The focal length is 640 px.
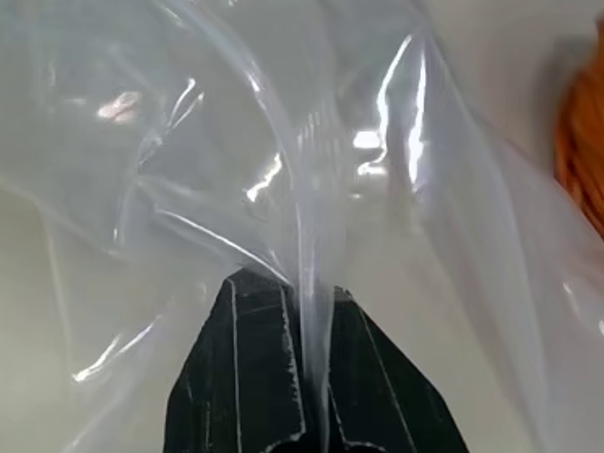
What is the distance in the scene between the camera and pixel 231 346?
0.254 ft

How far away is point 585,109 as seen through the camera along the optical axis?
0.30m

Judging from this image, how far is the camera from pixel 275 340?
0.258ft

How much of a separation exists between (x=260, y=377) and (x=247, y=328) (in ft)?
0.03

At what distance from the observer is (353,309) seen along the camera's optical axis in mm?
86

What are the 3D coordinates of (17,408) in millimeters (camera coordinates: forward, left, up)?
(123, 58, -37)

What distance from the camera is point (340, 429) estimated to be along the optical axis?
6.7 centimetres

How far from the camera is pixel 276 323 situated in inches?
3.23

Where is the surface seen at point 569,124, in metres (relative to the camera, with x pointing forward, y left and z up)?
(0.312, -0.122, 0.047)

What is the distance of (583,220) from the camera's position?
0.28m

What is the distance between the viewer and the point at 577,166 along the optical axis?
295 millimetres

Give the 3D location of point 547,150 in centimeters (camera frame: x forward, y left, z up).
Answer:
(32.0, -11.6, 3.6)

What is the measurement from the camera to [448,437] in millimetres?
69
